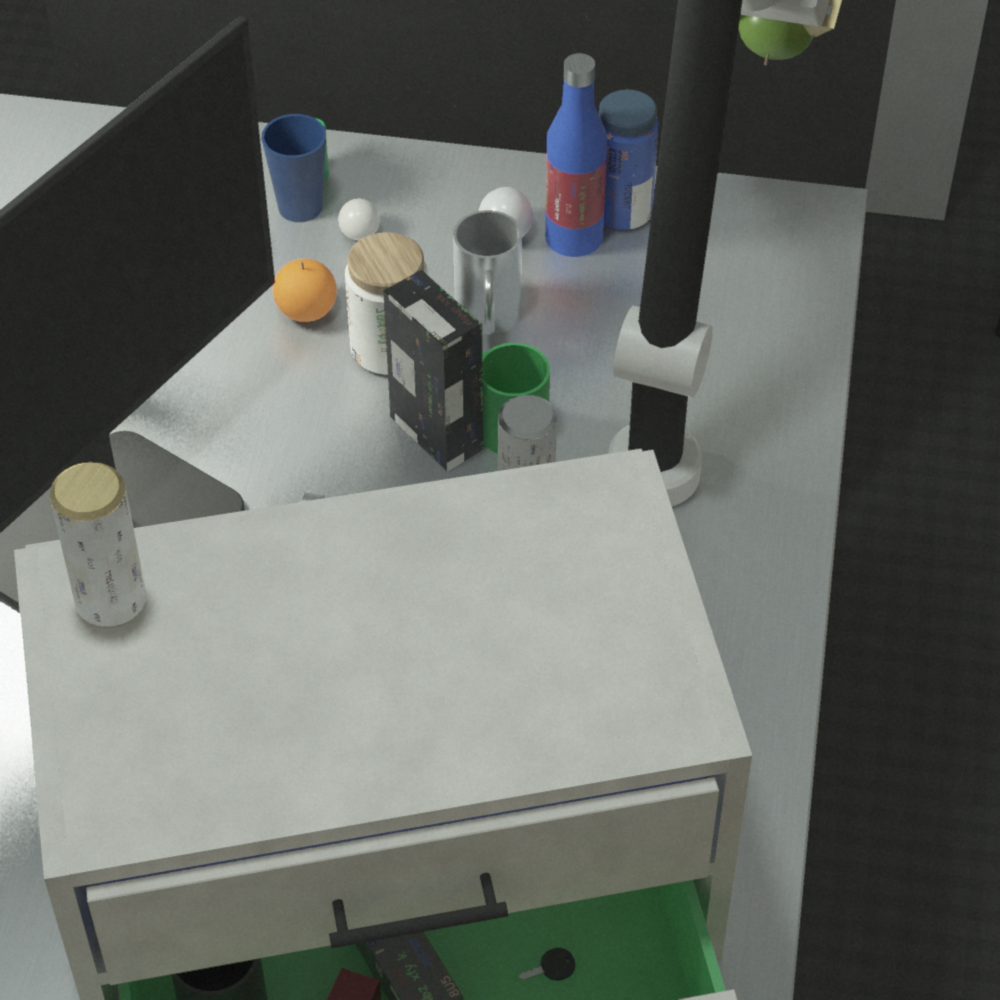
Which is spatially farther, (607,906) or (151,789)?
(607,906)

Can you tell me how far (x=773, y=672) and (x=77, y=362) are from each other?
0.667 m

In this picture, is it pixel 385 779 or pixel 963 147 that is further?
pixel 963 147

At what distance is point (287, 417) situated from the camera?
2265mm

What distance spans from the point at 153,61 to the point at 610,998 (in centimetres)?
146.7

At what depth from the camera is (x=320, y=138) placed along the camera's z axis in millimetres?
2395

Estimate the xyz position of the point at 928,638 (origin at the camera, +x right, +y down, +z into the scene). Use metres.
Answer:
(0.595, 0.192, 3.231)

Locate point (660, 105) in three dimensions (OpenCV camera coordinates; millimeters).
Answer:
(192, -471, 2777)

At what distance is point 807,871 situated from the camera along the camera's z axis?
299.6 cm

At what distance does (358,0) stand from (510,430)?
0.855m

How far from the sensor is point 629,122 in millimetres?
2321

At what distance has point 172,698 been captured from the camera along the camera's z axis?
66.44 inches

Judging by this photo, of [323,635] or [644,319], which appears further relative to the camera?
[644,319]

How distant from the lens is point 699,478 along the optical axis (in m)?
2.205

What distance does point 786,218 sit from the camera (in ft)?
8.010

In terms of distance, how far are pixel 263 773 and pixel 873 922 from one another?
58.69 inches

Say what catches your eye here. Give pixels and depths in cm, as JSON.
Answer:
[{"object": "can", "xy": [98, 544], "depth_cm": 164.8}, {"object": "jar", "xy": [629, 157], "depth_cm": 234.5}]

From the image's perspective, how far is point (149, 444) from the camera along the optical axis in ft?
7.314
